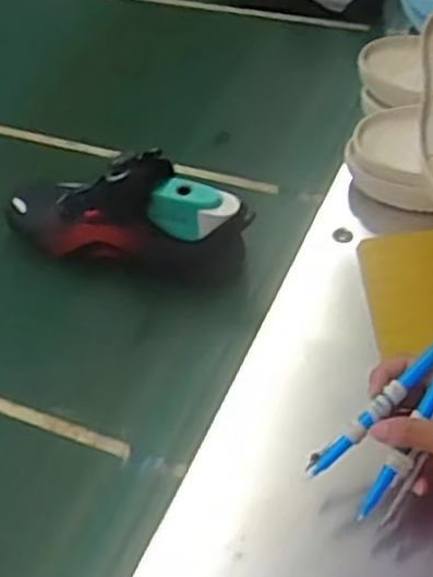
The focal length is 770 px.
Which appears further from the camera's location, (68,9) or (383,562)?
(68,9)

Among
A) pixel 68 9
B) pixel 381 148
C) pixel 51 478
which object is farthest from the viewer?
pixel 68 9

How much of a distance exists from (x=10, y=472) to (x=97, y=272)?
0.192m

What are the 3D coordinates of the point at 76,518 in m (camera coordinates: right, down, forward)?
(-0.105, 0.174, 0.596)

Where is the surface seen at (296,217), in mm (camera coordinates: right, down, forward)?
(76, -68, 731)

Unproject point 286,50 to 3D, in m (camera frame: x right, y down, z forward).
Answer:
(0.090, -0.307, 0.979)

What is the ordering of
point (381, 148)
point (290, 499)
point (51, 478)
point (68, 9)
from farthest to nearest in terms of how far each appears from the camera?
point (68, 9) → point (381, 148) → point (51, 478) → point (290, 499)

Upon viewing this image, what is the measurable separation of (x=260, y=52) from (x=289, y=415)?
22.22 inches

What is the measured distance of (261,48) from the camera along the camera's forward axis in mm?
989

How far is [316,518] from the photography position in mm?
543

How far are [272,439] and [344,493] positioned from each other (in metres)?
0.066

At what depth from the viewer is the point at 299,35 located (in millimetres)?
973

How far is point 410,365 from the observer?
0.519 metres

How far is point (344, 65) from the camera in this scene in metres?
0.933

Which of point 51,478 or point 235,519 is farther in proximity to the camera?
point 51,478

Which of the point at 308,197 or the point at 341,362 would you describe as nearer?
the point at 341,362

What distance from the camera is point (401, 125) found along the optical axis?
2.301 ft

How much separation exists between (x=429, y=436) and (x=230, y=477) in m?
0.151

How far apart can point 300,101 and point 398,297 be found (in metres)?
0.424

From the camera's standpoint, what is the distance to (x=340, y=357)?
2.056 ft

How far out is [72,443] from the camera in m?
0.623

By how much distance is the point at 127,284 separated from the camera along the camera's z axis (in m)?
0.709

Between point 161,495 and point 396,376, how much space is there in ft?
0.650
